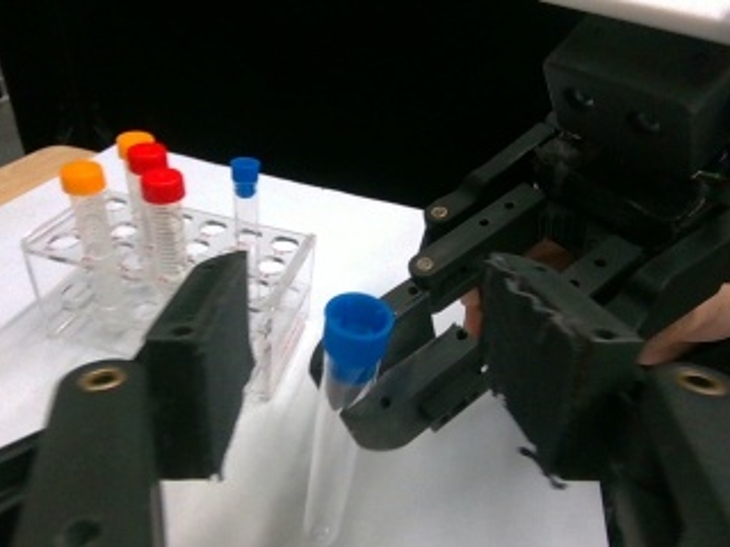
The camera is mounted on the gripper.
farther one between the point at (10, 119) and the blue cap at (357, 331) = the point at (10, 119)
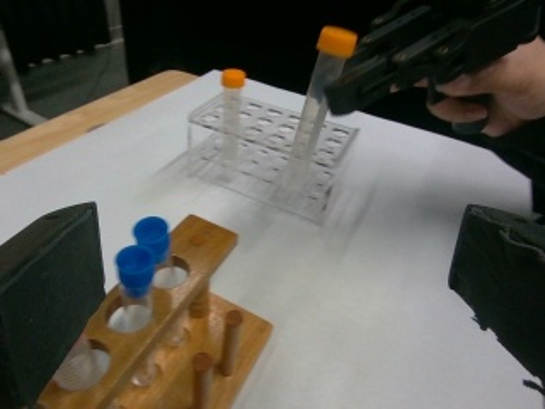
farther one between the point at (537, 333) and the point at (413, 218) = the point at (413, 218)
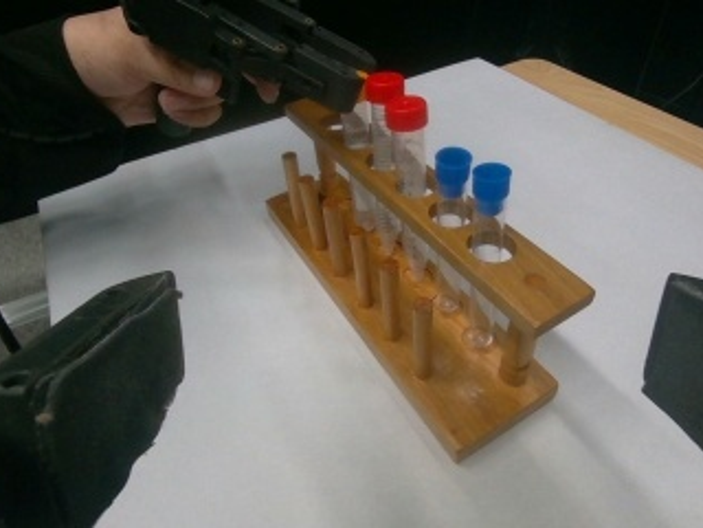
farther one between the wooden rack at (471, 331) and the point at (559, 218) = the point at (559, 218)
